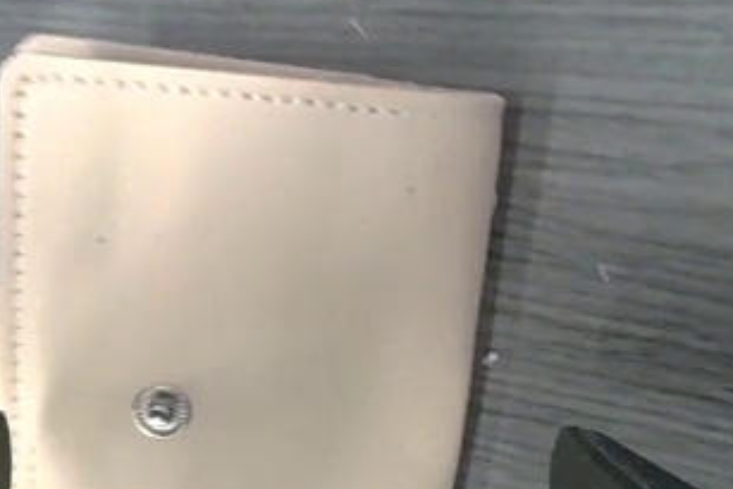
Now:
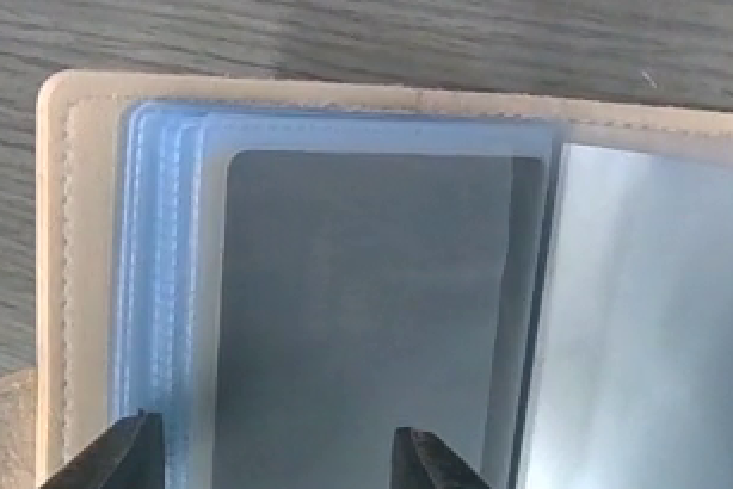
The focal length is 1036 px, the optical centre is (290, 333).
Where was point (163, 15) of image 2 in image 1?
out of view
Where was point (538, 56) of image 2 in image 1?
[265, 18]
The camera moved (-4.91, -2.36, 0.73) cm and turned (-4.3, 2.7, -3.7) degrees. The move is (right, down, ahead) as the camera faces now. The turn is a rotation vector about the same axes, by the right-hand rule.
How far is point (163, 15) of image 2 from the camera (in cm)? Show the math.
Same point in image 1: out of view, so can't triangulate
Depth ≈ 20.1 cm
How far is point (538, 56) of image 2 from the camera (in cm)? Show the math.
Same point in image 1: (265, 18)
Lens distortion: small
Corrected for the turn = (265, 18) rotated by (4.3, -2.7, 3.7) degrees = (238, -72)
Parallax in x = 238 - 538 = -300 px
Pixels from centre = 238 - 290 = -52 px
Depth = (focal length × move right - pixels from centre × move ahead) / parallax = (1036 × (-4.91) - (-52) × 0.73) / (-300) = (-5086.76 - (-37.96)) / (-300) = -5048.8 / (-300) = 16.8 cm
